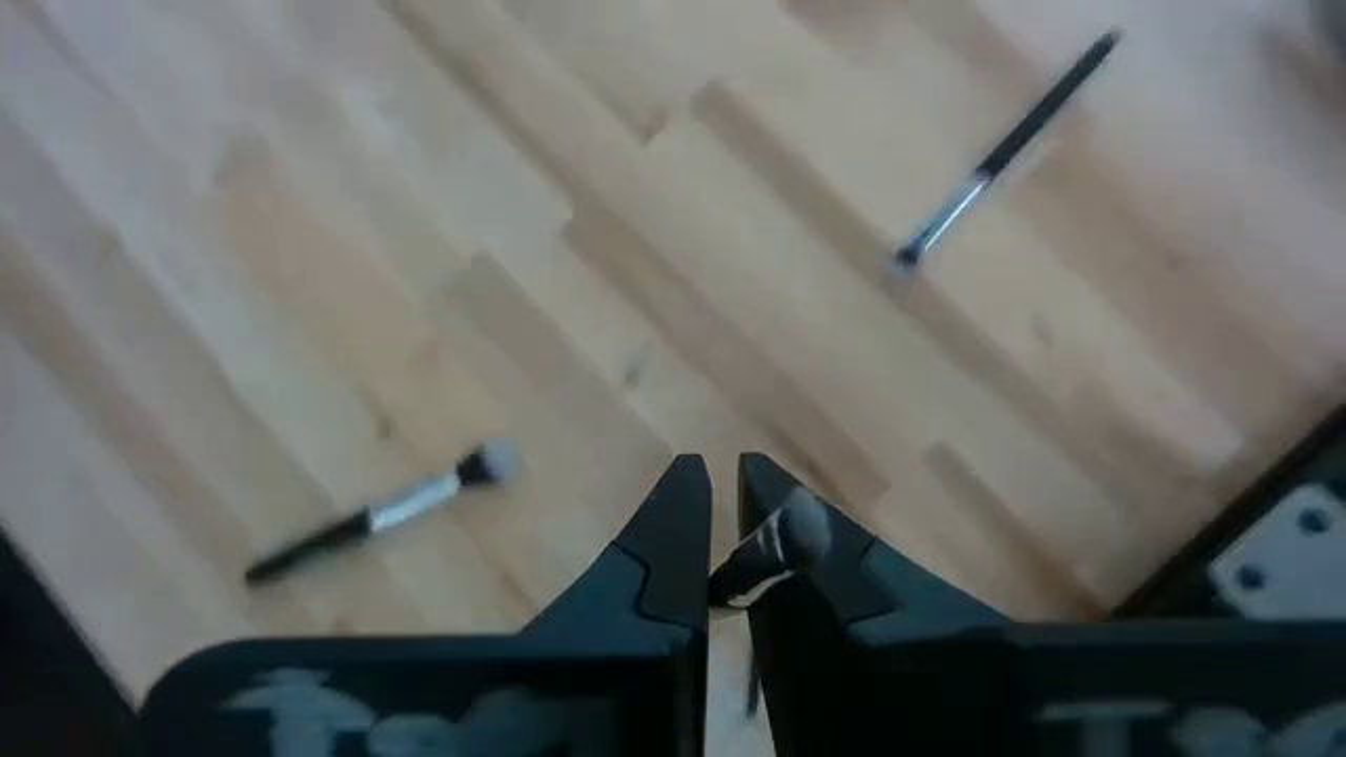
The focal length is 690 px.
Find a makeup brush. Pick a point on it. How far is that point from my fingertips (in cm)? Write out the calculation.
Where the fingertips would meet: pixel (735, 489), depth ≈ 10.9 cm
Makeup brush: pixel (488, 469), depth ≈ 30.2 cm
Ahead = object depth − fingertip depth = 30.2 − 10.9 = 19.3 cm
Right of the fingertips ≈ -9.0 cm
Down from the fingertips ≈ 2.4 cm
Straight-line distance = √(ahead² + right² + down²) = √(19.3² + (-9.0)² + 2.4²) = 21.4 cm
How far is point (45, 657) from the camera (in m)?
0.334
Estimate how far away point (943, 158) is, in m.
0.296
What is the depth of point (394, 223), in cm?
32.6
